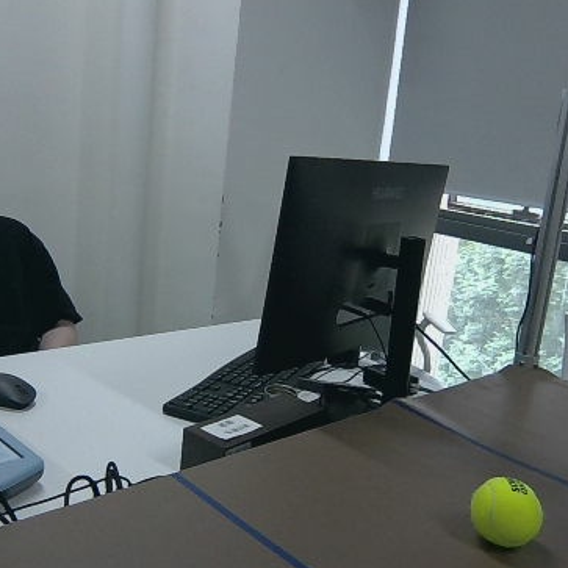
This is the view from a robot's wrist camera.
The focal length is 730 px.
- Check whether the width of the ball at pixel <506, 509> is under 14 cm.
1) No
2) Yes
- 2) Yes
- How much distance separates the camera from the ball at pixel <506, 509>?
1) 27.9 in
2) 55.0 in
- 1) 27.9 in
